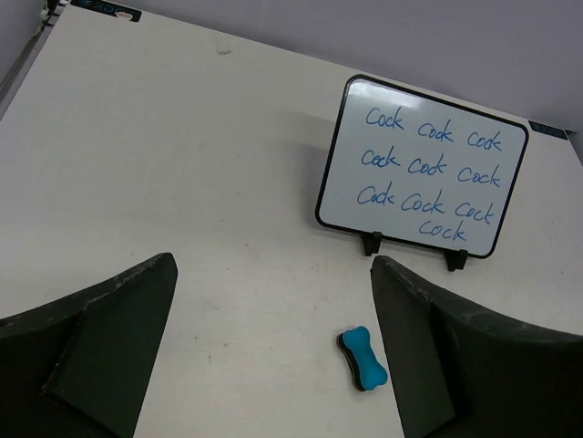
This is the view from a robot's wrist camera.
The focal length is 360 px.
Centring the whiteboard @ (x=422, y=166) horizontally in the photo means moving it to the left.
To avoid the blue bone-shaped eraser, the gripper should sidestep left.
In camera directions, the blue writing @ (x=373, y=119) must be moved to the whiteboard @ (x=422, y=166) by 0.076 m to the right, 0.061 m down and 0.025 m forward.
In image terms, the vertical direction the blue bone-shaped eraser must move to reach the whiteboard @ (x=422, y=166) is up.
